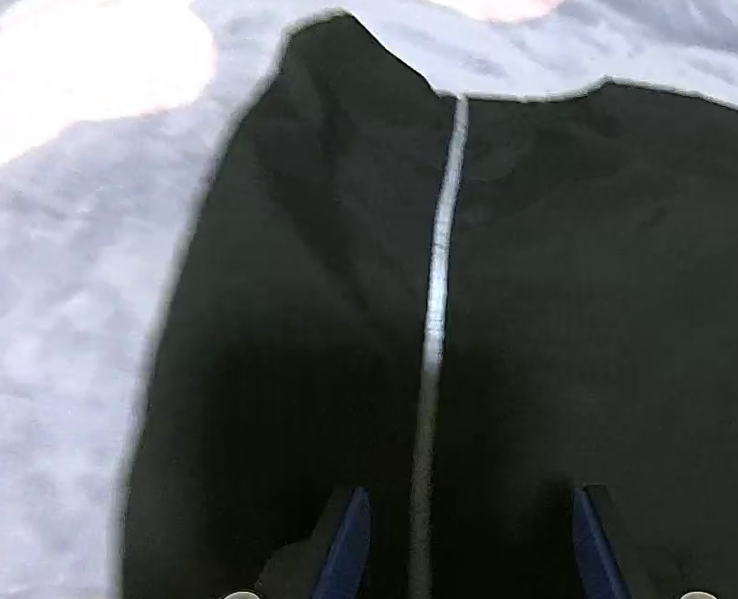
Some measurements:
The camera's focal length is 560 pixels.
Q1. Let me know the depth of pixel column 552, row 416.
(A) 39.1 cm
(B) 23.0 cm
(C) 13.5 cm
A1. (C)

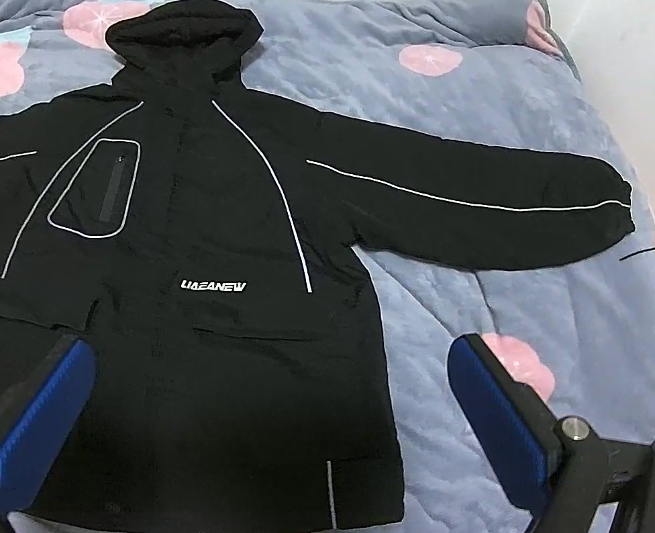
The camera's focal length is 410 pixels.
Q2. Let me know the depth of pixel column 574, row 157.
(A) 19.6 cm
(B) 90.5 cm
(C) 54.3 cm
(D) 32.6 cm
A2. (C)

